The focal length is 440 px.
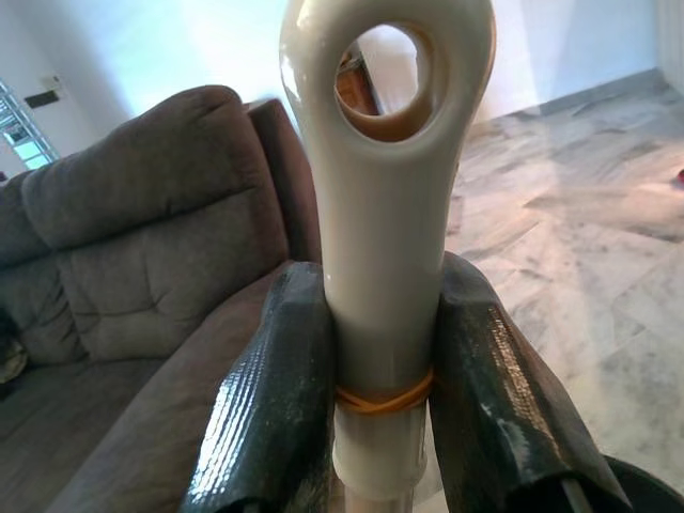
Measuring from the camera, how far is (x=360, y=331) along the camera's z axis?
0.243 feet

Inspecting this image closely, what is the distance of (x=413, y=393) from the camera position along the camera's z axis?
82 millimetres

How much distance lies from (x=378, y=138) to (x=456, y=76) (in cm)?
1.8

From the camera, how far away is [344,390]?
0.083 m

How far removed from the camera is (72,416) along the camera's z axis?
0.892 m

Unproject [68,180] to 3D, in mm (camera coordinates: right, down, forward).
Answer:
(-582, -162, 921)

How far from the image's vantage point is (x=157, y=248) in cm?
90.2

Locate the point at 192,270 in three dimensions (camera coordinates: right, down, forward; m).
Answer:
(-0.298, 0.029, 0.862)

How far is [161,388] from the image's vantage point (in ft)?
2.432

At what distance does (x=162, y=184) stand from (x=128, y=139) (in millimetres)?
112

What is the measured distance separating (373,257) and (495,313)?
0.88 inches

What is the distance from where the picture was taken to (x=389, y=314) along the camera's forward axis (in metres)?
0.071

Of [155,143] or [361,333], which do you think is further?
[155,143]

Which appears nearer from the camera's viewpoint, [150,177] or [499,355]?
[499,355]

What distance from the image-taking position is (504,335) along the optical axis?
66mm

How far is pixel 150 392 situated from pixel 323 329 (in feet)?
2.584

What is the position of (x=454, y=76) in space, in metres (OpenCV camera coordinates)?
(0.016, -0.025, 0.061)

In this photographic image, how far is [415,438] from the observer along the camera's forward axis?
0.301ft

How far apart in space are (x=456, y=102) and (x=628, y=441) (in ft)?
3.328

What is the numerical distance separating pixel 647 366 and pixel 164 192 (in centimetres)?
108.3
